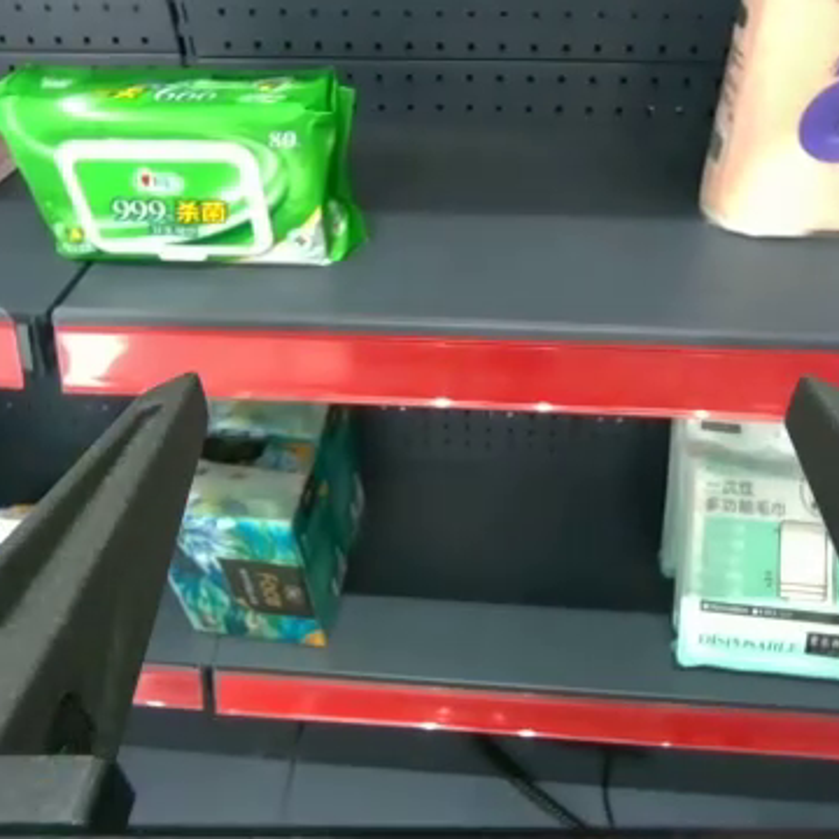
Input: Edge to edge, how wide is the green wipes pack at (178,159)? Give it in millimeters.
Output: roughly 112mm
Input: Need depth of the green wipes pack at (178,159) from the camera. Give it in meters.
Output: roughly 0.440m
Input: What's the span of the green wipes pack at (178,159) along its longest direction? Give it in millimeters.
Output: roughly 200mm
